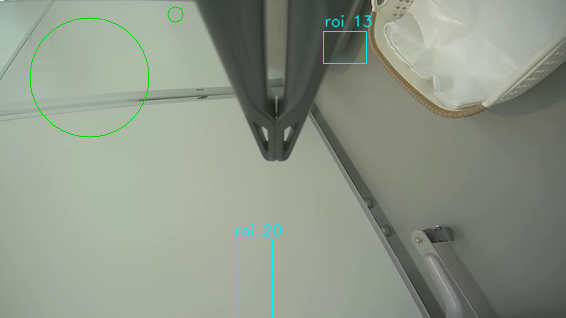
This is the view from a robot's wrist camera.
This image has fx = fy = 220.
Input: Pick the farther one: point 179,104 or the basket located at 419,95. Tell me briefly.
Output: Looks like point 179,104.
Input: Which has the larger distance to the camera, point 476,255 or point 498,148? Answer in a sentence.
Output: My answer is point 476,255.
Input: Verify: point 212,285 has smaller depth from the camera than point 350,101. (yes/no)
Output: yes
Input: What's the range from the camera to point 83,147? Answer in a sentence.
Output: I'd estimate 0.615m.
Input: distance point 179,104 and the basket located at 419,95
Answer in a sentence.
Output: The distance is about 0.755m.
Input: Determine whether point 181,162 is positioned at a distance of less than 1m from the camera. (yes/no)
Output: yes
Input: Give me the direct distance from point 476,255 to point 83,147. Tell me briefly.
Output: About 1.059m.
